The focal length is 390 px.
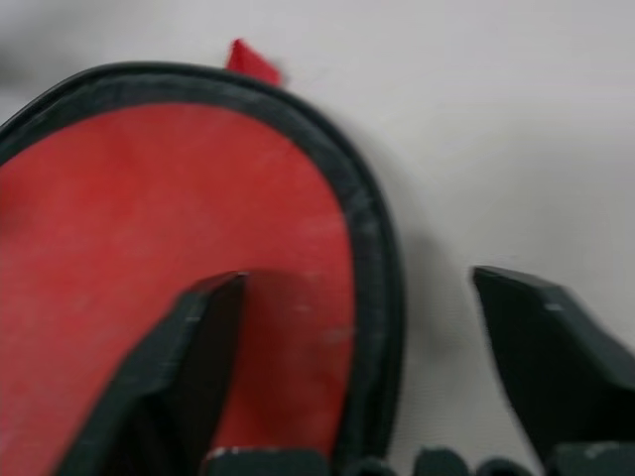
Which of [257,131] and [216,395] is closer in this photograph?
[216,395]

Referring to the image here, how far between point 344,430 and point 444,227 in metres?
0.068

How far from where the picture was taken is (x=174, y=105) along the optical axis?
0.455ft

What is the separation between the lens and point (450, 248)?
0.400 feet

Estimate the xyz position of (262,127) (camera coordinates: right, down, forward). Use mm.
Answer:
(-16, -36, 128)

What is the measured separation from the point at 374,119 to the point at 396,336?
0.082 meters

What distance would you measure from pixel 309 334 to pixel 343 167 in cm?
5.0

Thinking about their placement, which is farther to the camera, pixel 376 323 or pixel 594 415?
pixel 376 323

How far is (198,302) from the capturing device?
0.075 meters

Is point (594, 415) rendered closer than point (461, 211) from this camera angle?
Yes

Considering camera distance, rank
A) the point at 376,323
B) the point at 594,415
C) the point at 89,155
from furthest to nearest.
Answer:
1. the point at 89,155
2. the point at 376,323
3. the point at 594,415

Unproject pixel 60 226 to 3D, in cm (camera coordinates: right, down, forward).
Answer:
(-8.5, -0.4, 13.0)

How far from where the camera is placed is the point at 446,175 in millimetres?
132

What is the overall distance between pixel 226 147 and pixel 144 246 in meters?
0.041

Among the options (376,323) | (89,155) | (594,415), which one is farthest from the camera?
(89,155)

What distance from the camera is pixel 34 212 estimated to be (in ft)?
0.444

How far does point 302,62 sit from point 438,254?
9.7cm

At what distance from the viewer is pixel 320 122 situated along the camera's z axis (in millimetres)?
128

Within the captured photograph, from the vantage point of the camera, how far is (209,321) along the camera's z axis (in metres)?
0.076

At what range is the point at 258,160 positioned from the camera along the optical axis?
0.406 feet

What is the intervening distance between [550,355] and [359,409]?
1.71 inches

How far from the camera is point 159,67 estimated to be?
14.8cm

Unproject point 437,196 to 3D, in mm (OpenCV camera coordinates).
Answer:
(41, -14, 130)
